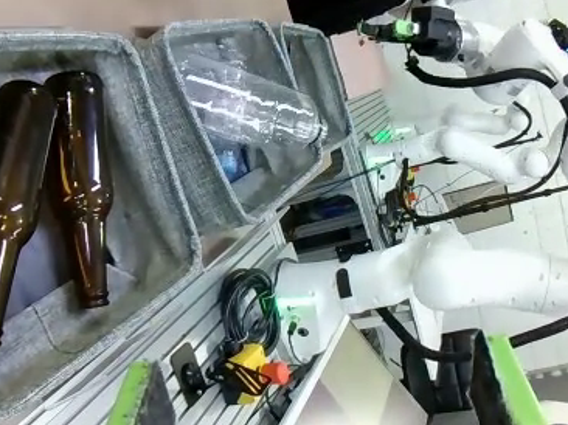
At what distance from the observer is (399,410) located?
4.221 ft

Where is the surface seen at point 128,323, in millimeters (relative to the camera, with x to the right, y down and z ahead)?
(-119, 84, 411)

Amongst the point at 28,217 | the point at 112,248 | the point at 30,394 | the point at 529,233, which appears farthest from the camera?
the point at 529,233

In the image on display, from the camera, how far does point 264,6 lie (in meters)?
1.03

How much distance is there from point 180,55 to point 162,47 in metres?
0.17

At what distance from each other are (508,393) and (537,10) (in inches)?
137.03

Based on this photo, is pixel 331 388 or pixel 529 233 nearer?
pixel 331 388

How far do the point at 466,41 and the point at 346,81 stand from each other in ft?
3.61

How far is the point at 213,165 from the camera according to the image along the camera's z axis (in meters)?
0.54

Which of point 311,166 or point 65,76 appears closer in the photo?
point 65,76

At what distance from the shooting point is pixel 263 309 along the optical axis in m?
1.02

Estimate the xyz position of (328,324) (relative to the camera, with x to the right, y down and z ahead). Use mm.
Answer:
(87, 223, 1097)

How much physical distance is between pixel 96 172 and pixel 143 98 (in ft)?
0.29

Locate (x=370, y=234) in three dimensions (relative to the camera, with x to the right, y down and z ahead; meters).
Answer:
(0.329, 0.086, 2.131)

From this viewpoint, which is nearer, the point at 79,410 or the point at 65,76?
the point at 65,76

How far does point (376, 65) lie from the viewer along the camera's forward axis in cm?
259.4

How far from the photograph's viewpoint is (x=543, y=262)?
89.5 cm

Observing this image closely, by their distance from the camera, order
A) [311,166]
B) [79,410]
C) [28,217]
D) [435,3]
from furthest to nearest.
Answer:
[435,3] > [311,166] > [79,410] > [28,217]

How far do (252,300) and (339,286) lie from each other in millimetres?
175

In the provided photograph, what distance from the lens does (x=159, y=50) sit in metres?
0.51

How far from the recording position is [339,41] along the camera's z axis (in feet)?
6.66

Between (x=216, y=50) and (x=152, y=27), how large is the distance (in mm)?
132

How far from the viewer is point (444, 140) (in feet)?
6.84
